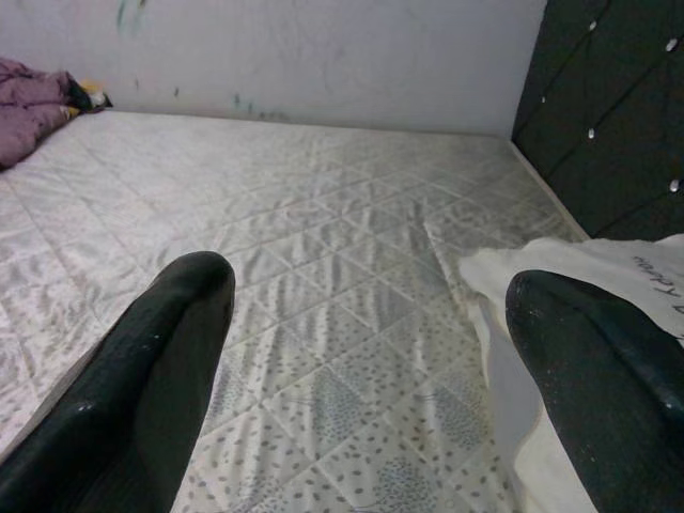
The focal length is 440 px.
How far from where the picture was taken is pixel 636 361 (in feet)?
0.205

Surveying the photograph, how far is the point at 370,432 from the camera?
1.635 ft

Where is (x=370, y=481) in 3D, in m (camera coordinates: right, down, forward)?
(0.026, 0.236, 0.452)

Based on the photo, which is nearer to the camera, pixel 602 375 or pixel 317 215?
pixel 602 375

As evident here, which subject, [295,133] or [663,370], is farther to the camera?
[295,133]

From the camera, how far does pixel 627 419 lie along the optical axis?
6.3 cm

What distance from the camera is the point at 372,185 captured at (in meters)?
1.011

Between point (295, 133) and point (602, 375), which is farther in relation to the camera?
point (295, 133)

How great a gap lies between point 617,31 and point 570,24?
7.79 inches

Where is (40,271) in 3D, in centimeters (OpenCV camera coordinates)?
(-49.3, 2.4, 69.4)

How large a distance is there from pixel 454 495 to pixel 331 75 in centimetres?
114.2

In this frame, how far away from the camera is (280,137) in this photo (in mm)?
1232

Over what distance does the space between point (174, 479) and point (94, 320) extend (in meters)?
0.633

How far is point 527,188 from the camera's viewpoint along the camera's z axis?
104.1cm

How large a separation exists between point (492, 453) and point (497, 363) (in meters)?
0.100

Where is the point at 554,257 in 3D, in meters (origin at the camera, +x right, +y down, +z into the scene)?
(0.278, 0.000, 0.576)

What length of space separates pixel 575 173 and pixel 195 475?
91.5 cm

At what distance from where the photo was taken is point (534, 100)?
45.41 inches

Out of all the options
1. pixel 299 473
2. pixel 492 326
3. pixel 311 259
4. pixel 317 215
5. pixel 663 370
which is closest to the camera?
pixel 663 370

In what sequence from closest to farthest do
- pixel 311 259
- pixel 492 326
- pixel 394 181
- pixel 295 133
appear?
pixel 492 326 → pixel 311 259 → pixel 394 181 → pixel 295 133

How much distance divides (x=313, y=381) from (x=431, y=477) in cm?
17.7

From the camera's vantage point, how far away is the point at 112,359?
6.2 centimetres

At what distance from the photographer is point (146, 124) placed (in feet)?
4.112
